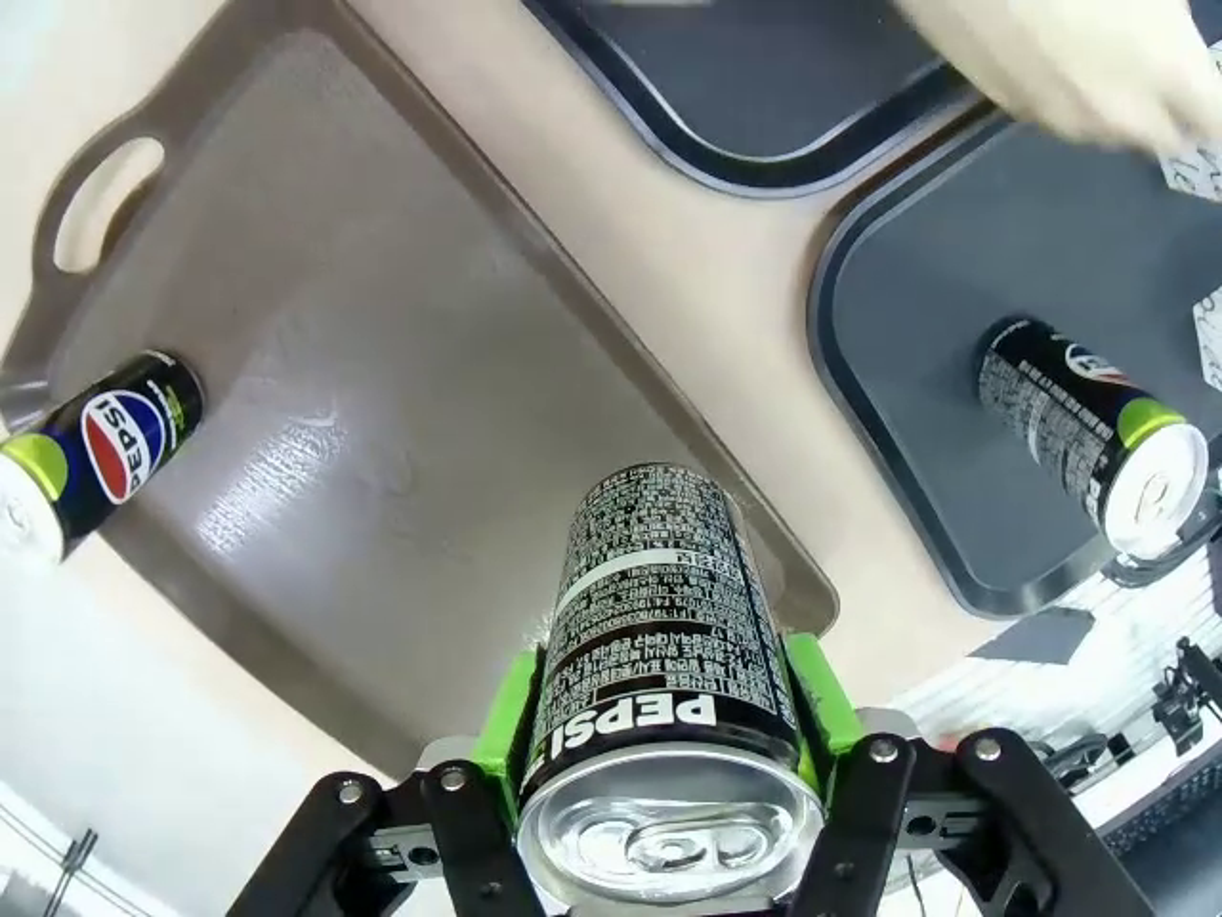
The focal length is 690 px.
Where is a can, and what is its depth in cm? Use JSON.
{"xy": [663, 791], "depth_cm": 9.4}
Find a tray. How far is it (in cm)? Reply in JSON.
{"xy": [422, 381], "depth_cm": 28.9}
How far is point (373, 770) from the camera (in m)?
0.43
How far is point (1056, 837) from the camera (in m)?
0.07
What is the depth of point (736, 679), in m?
0.11
